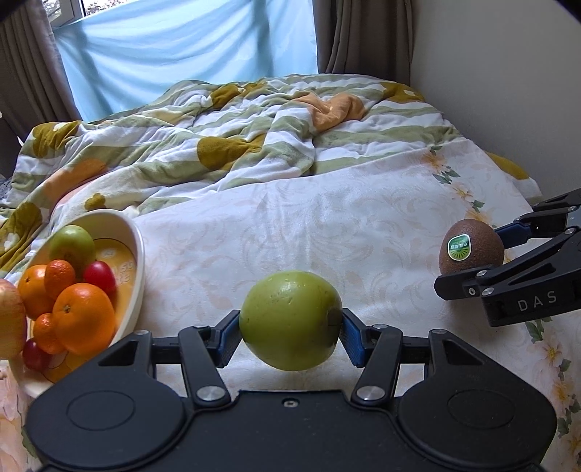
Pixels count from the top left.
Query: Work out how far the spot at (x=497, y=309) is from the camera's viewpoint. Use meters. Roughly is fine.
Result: around 0.10 meters
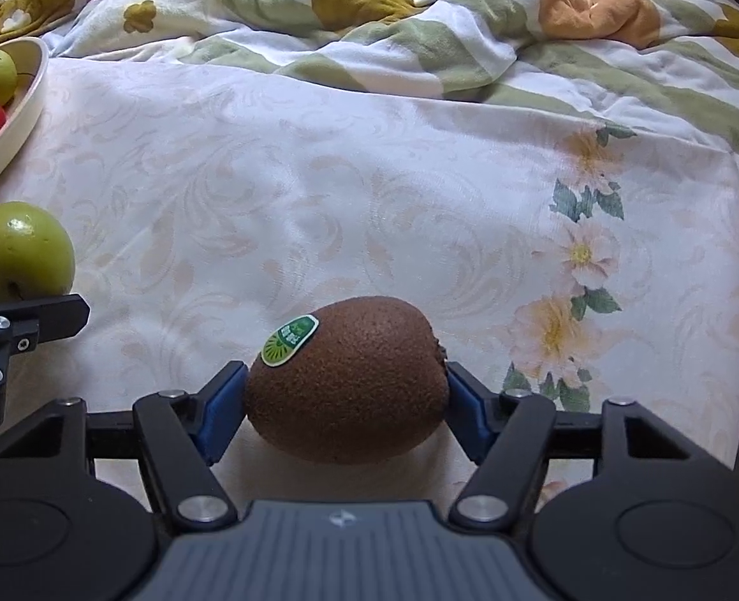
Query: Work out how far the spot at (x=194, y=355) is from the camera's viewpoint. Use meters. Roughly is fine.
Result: around 0.18 meters
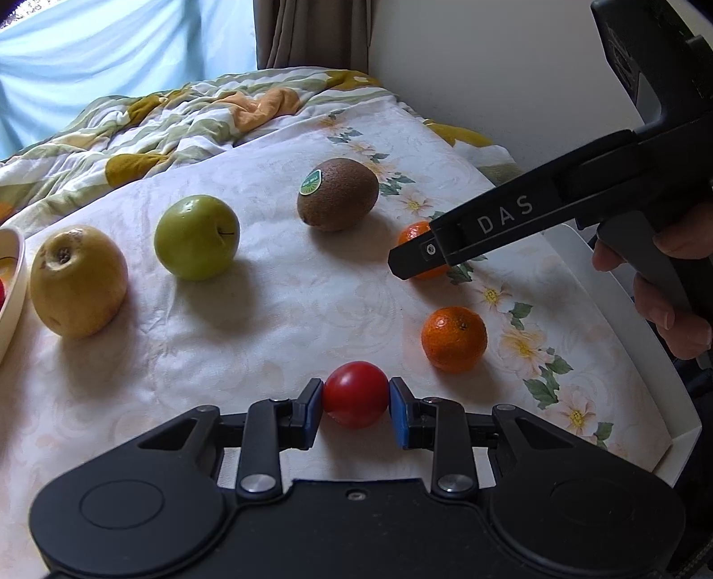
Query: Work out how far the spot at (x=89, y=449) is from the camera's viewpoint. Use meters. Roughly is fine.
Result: around 0.12 meters
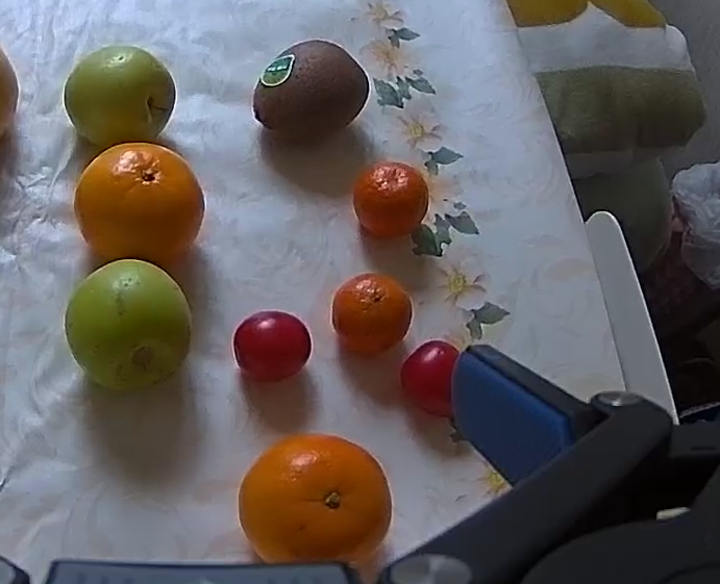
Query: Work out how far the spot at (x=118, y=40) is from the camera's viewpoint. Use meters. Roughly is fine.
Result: around 0.41 meters
